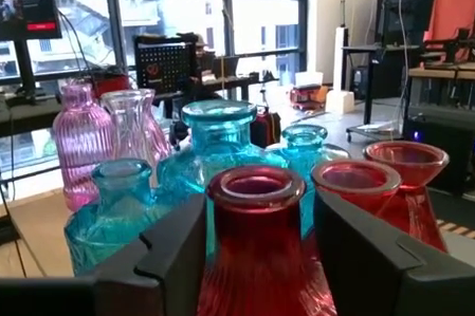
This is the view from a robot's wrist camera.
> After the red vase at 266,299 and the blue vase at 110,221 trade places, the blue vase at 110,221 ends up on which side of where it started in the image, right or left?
right
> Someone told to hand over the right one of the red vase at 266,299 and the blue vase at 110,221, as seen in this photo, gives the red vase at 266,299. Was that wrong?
no
